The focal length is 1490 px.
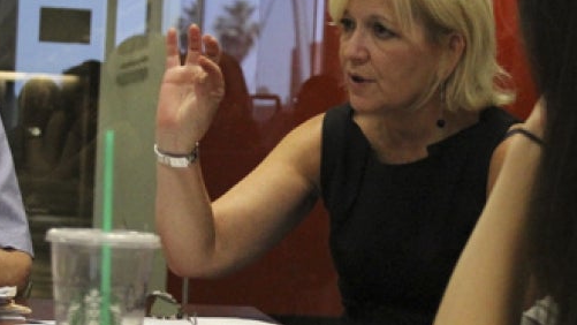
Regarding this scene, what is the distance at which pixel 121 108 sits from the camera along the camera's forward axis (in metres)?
5.05

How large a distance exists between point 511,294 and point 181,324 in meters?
0.73

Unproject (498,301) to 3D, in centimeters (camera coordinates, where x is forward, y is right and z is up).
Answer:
(168, 24, -16)

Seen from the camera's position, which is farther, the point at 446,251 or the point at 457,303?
the point at 446,251

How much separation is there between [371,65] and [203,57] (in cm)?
33

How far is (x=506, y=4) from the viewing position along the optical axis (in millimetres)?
4824

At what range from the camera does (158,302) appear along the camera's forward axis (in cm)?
239

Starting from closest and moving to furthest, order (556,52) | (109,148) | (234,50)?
(109,148), (556,52), (234,50)

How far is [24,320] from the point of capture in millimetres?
2395

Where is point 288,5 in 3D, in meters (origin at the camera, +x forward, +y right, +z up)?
(4.83, 0.00, 0.51)

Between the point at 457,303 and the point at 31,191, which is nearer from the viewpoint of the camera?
the point at 457,303

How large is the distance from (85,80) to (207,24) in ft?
1.59

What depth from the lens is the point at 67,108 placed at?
198 inches

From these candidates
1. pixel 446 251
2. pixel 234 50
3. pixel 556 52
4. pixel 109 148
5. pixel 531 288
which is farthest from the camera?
pixel 234 50

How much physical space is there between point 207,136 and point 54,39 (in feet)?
2.05

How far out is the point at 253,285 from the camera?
16.1 ft

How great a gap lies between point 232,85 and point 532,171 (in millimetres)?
3189

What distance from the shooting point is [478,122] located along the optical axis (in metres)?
3.01

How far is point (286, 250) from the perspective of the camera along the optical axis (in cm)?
491

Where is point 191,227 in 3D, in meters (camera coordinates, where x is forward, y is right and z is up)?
(2.97, -0.19, -0.13)

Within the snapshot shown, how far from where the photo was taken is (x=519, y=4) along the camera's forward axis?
1586 millimetres

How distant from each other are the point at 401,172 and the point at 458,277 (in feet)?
4.00

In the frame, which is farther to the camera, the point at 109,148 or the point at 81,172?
the point at 81,172
